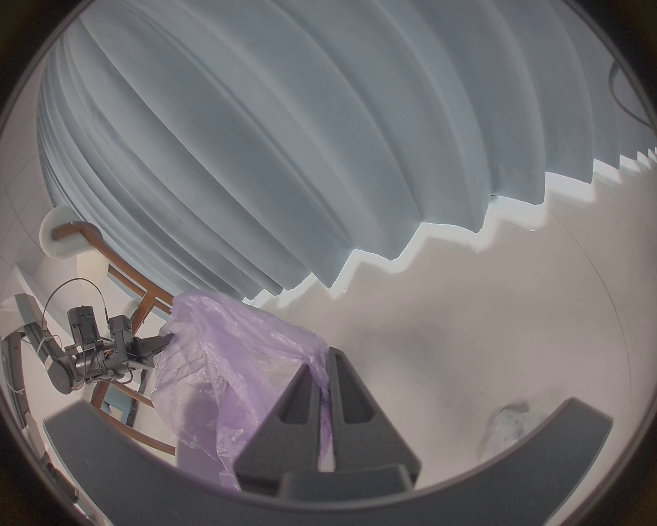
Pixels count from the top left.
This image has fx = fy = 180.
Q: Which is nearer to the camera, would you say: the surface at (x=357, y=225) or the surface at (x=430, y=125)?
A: surface at (x=430, y=125)
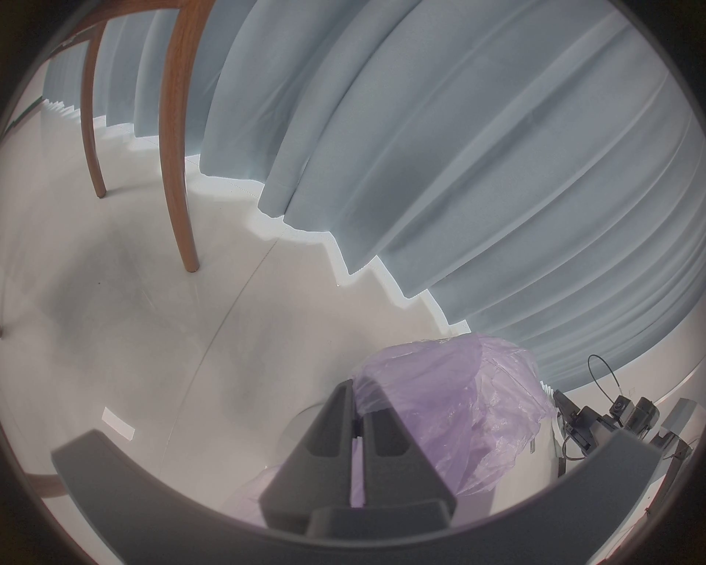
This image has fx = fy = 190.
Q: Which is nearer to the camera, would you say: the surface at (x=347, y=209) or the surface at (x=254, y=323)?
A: surface at (x=254, y=323)
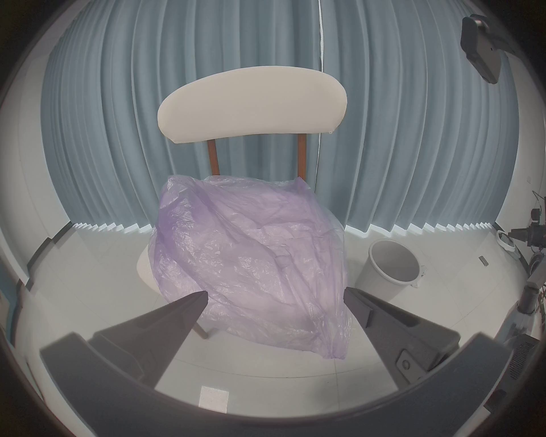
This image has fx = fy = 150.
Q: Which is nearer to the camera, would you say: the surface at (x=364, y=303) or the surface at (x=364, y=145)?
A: surface at (x=364, y=303)
